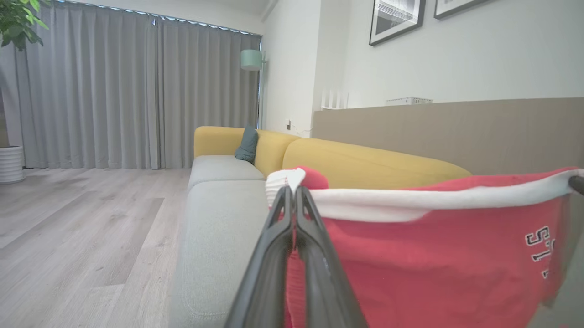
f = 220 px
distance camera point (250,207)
Measured from the camera, point (250,207) is 1.04 m away.

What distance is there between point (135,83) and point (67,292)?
The real-world distance between point (135,83) and point (67,292) is approximately 2.93 m.

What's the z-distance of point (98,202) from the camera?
From the look of it, point (98,202) is 1.87 m from the camera.

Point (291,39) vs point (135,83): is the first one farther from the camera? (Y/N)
N.

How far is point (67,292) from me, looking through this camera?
The distance from the camera to point (67,292) is 0.89 m.

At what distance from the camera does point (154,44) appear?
From the viewpoint of this photo, point (154,44) is 2.94 m away.

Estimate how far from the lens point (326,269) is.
The estimated depth of point (326,269) from the camera is 0.06 m.

